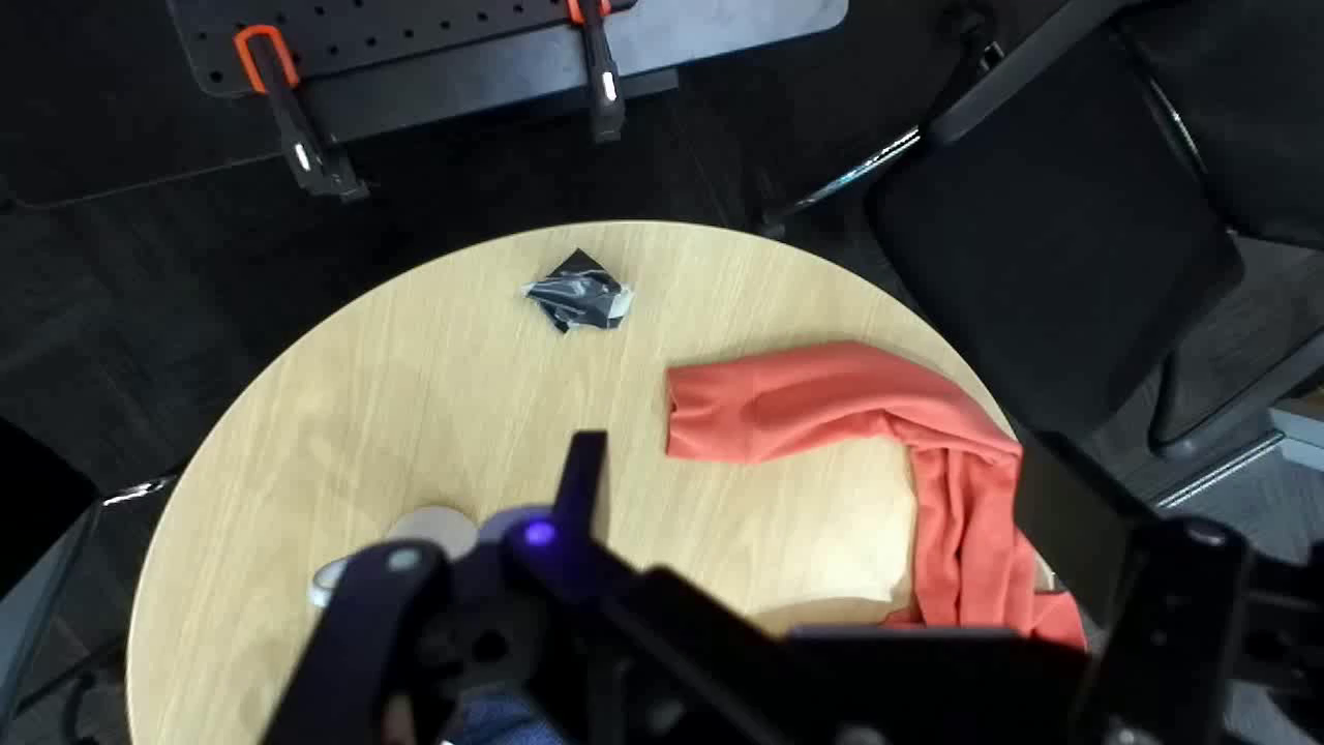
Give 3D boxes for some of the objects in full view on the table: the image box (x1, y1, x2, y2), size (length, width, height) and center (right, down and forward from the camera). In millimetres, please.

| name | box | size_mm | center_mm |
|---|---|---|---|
| black plastic wrapper | [523, 249, 633, 333] | [77, 67, 16] | [-70, -67, 670] |

